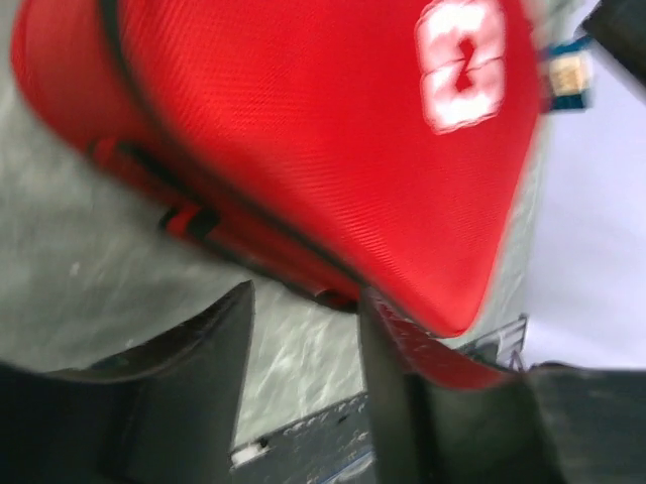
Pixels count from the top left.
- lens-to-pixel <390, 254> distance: 16.1 centimeters
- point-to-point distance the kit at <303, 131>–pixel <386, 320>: 6.1 centimeters
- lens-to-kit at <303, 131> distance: 12.0 centimeters
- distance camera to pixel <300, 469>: 30.0 centimeters
